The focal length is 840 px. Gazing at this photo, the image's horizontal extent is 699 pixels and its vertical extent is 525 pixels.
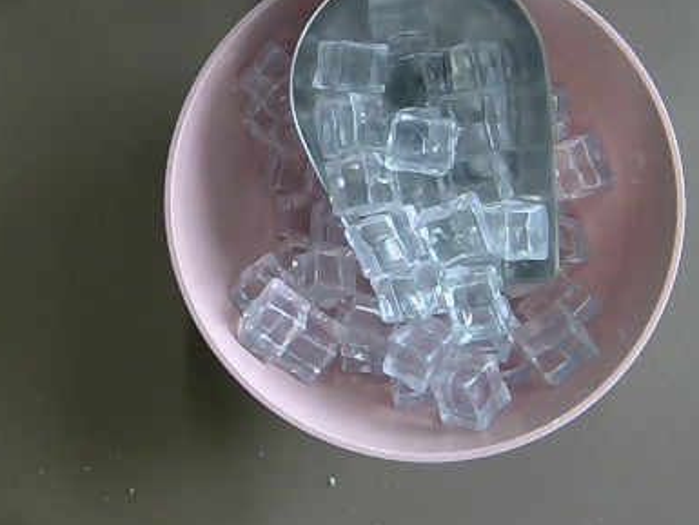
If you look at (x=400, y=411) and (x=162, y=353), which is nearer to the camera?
(x=400, y=411)

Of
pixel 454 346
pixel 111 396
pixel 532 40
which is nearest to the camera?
pixel 532 40

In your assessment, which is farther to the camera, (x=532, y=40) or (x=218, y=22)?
(x=218, y=22)

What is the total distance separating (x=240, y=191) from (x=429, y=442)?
5.45 inches

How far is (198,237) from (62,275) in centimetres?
11.0

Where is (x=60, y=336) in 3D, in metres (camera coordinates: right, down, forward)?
(-0.145, 0.038, 0.415)

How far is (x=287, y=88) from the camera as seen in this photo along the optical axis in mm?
326

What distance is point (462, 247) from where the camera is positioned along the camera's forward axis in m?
0.337

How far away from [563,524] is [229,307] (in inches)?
7.81

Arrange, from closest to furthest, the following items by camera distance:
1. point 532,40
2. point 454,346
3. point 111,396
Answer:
point 532,40 < point 454,346 < point 111,396

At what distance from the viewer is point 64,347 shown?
41.5 cm

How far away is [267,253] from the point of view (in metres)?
0.397

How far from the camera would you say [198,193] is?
0.346 metres

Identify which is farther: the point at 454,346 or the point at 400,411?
the point at 400,411

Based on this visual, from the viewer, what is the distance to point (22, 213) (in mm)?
414

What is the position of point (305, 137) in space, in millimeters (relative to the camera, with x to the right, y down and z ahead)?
(-17, -50, 334)

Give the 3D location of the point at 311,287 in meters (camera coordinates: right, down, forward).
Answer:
(-0.016, 0.011, 0.360)

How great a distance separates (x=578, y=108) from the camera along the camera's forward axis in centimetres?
37.3

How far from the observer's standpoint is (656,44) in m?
0.432

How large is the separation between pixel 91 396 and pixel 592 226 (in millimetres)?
252

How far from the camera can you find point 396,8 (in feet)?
1.087

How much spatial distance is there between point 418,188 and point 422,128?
24 mm

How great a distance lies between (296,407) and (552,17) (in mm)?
187
